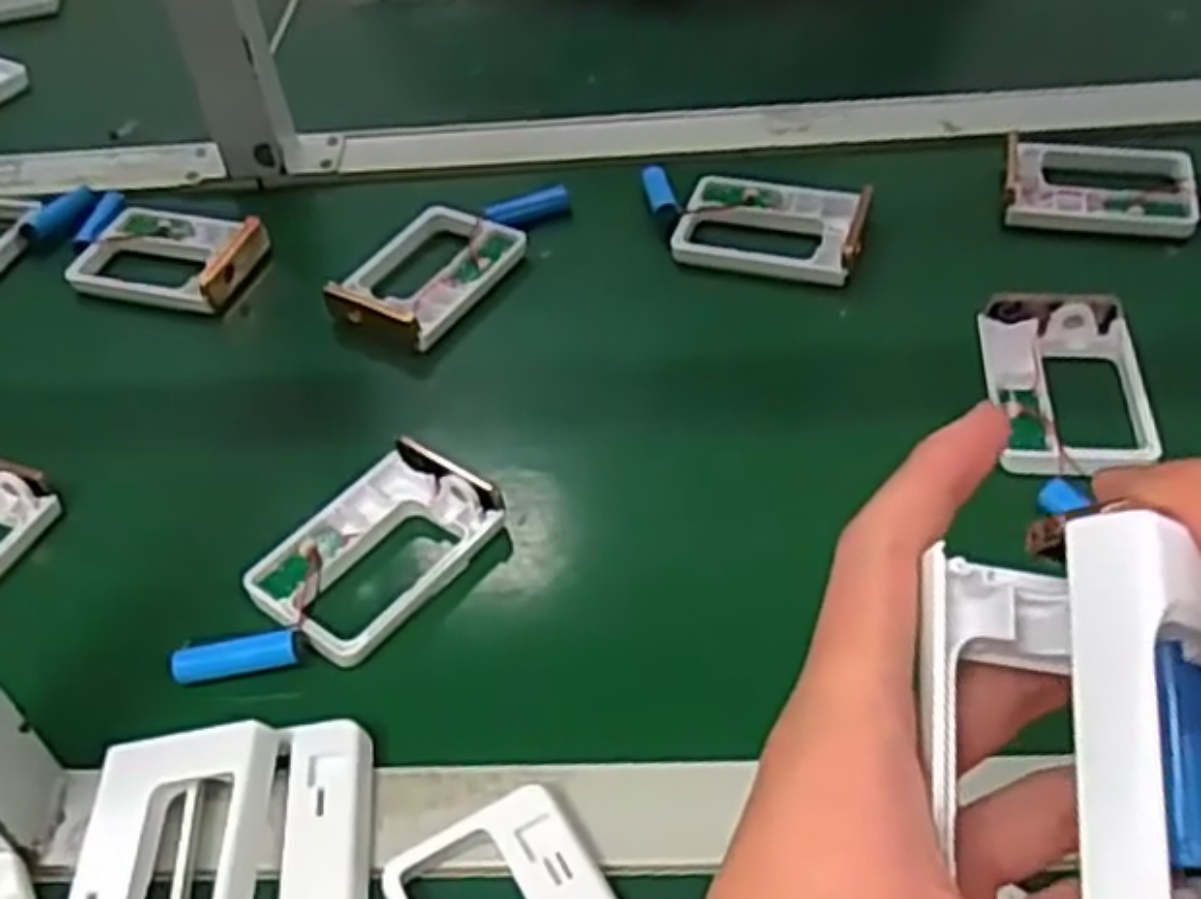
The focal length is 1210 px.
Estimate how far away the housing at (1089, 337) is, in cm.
54.8
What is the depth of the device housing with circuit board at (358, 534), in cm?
51.6
